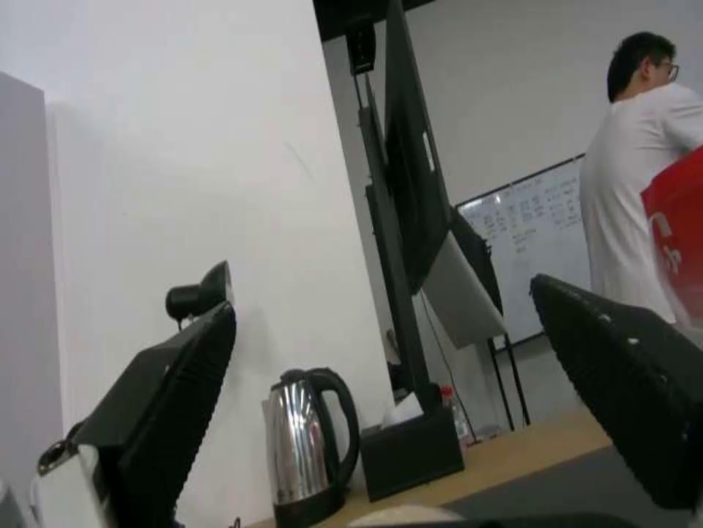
Q: Depth reading at the point at [416, 355], in centimetres?
A: The point at [416, 355] sits about 107.9 cm away.
Q: I'd like the distance from the camera to the point at [295, 468]. (in centimetres)
A: It's roughly 80.2 cm from the lens.
Q: Is the point at [470, 301] nearer the camera than the point at [195, 488] is?
A: nope
